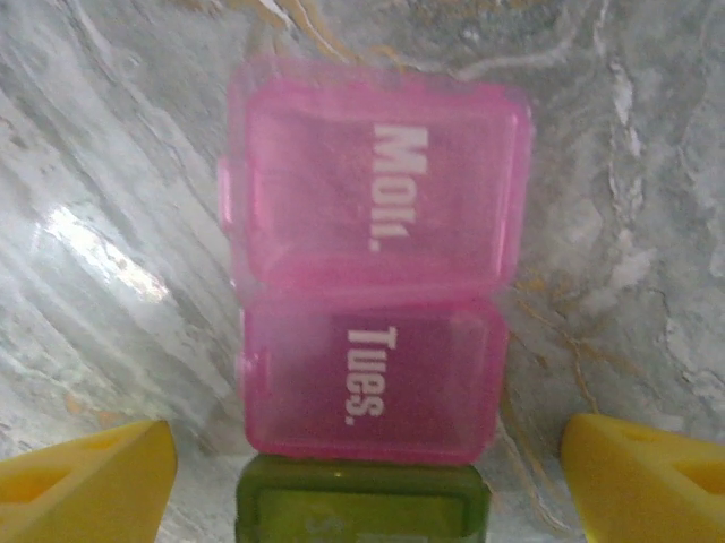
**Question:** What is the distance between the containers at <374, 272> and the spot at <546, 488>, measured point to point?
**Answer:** 6.6 cm

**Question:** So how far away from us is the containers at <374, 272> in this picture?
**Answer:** 7.5 cm

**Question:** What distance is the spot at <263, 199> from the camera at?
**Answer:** 7.3 cm

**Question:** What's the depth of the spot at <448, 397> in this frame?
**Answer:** 8.0 cm

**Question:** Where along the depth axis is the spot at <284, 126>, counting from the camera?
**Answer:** 7.0 cm

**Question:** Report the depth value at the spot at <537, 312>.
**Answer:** 8.8 cm

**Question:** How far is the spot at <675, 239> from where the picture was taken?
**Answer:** 8.4 cm

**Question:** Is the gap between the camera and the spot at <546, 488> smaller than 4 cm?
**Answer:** No

